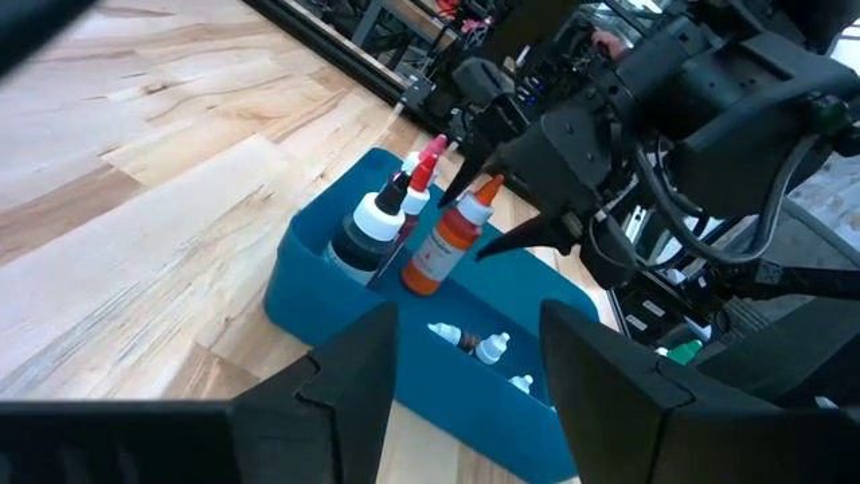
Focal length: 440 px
Prompt: How far must the fingertips go to be at the bin @ (323, 269)? Use a full sentence.
Response: The straight-line distance between the gripper tips and the bin @ (323, 269) is 147 mm.

